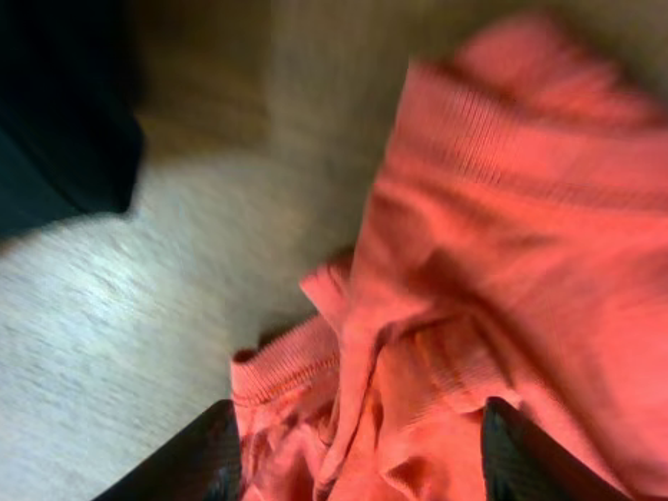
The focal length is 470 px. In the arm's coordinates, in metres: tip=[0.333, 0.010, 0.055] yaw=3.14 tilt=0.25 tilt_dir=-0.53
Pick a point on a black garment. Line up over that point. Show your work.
Black garment: pixel (23, 136)
Spot straight below the gripper: (400, 309)
Error right in the image ≈ -0.086 m
Error up in the image ≈ 0.054 m
Image right, in the arm's axes = (cos(yaw), sin(yaw)) = (cos(3.14), sin(3.14)) = (-1.000, 0.002)
Image up, in the arm's axes = (-sin(yaw), cos(yaw)) = (-0.002, -1.000)
Move = error right * image right + error up * image up = -0.086 * (-1.000, 0.002) + 0.054 * (-0.002, -1.000) = (0.086, -0.054) m
Goal = tip + move = (0.333, 0.010) + (0.086, -0.054) = (0.419, -0.044) m
Length of the move = sqrt(0.086^2 + (-0.054)^2) = 0.102 m
Lined up already (within 0.02 m)? 0.102 >= 0.02, so no
